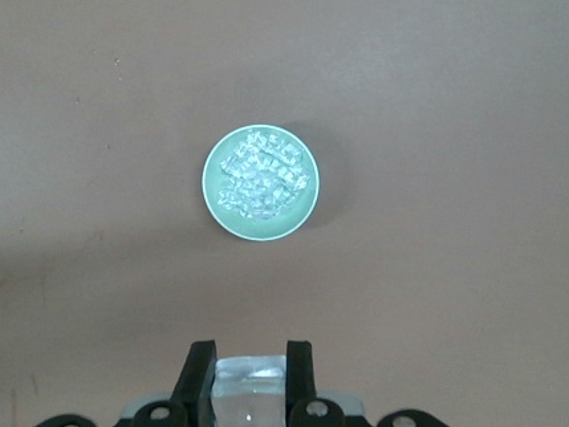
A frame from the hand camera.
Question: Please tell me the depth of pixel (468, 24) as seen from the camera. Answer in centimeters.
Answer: roughly 59.5 centimeters

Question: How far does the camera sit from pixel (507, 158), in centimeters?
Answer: roughly 62.0 centimeters

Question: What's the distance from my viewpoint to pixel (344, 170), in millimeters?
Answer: roughly 631 millimeters

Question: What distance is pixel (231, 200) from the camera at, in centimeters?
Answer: roughly 61.6 centimeters

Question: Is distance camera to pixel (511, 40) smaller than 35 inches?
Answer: yes

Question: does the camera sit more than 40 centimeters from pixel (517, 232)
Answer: yes

